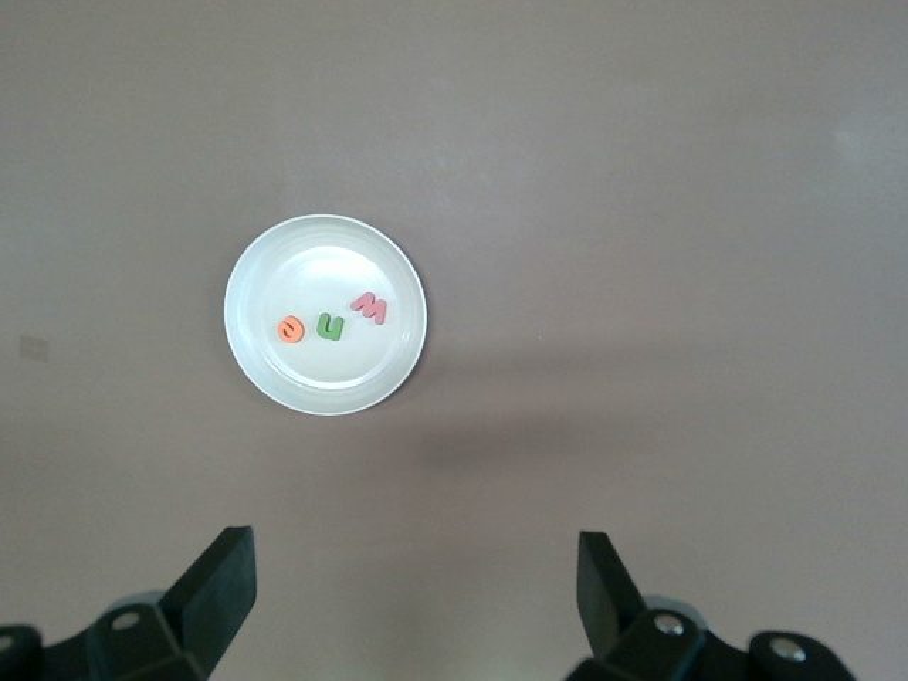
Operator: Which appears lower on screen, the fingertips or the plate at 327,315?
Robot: the fingertips
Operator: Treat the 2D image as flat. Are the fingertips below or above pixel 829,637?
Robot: above
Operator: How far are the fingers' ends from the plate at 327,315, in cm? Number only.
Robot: 41.7
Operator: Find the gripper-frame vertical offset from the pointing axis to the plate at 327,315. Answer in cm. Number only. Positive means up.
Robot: 4.1
